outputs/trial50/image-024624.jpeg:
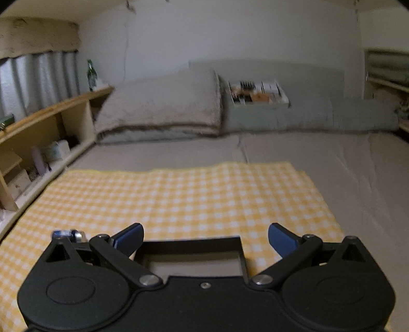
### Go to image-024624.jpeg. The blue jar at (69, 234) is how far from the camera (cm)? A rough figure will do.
It's roughly 37 centimeters from the lens.

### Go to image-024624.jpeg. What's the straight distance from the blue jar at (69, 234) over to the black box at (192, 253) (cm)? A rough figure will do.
Best guess: 31 centimeters.

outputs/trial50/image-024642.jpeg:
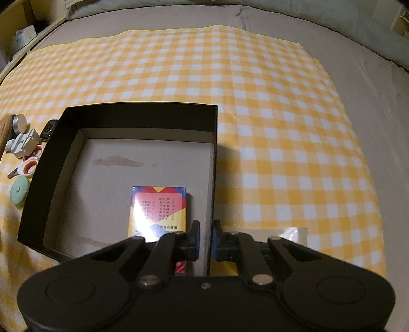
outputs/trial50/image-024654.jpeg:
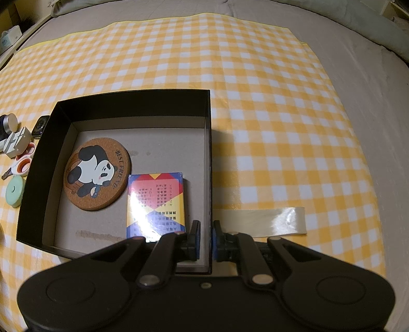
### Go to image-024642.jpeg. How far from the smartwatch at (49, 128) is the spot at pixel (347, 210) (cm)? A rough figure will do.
About 51 centimeters.

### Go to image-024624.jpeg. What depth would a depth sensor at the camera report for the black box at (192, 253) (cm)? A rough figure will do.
The camera is 35 centimeters from the black box at (192, 253).

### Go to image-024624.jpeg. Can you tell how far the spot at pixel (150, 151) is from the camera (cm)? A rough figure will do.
It's about 91 centimeters away.

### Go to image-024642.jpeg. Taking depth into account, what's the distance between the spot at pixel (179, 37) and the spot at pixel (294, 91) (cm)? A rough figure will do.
Close to 31 centimeters.

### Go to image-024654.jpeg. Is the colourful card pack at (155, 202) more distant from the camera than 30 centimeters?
no

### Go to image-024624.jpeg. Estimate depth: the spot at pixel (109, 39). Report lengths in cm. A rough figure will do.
Approximately 107 centimeters.

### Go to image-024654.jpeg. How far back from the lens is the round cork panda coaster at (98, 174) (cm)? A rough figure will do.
Around 21 centimeters.

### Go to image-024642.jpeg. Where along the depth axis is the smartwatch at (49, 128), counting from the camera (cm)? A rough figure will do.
Around 26 centimeters.

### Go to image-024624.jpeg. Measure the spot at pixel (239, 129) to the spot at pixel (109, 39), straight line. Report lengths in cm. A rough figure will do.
Roughly 115 centimeters in a straight line.

